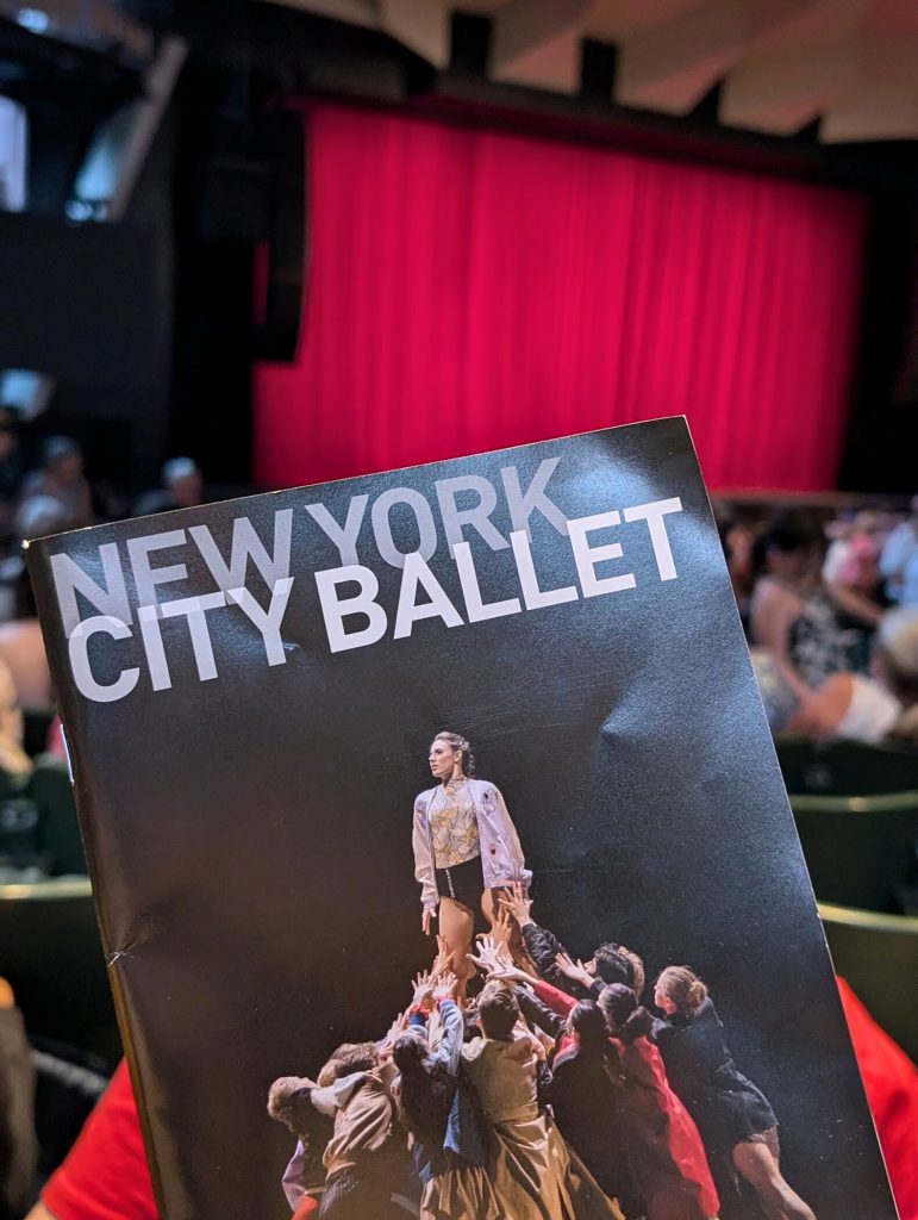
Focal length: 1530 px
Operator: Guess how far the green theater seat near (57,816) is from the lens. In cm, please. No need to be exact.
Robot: 472
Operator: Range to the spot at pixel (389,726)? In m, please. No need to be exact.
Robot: 2.78
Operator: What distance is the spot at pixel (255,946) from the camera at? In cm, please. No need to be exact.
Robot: 276
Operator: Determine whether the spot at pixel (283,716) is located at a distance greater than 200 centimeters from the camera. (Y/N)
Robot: Y
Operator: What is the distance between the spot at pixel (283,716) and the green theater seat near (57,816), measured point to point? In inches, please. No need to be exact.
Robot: 87
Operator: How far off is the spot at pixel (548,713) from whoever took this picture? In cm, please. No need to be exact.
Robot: 279
